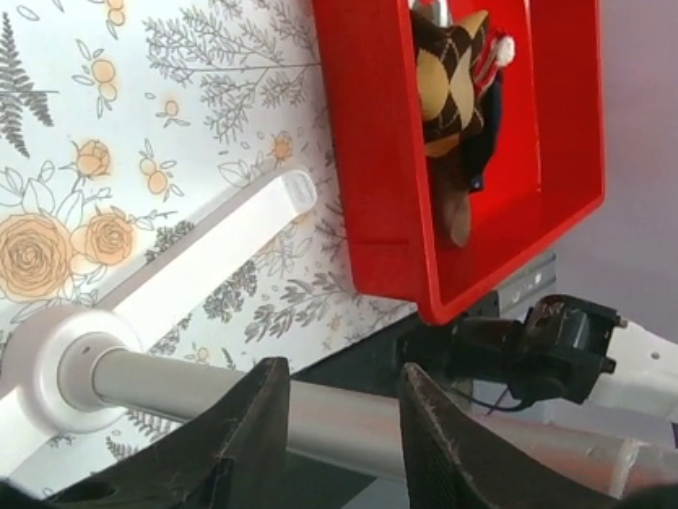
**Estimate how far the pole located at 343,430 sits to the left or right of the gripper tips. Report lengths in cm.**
0.1 cm right

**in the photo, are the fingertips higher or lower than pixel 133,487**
higher

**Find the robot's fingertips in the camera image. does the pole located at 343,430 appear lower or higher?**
lower

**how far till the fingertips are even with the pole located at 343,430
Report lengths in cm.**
1.0 cm

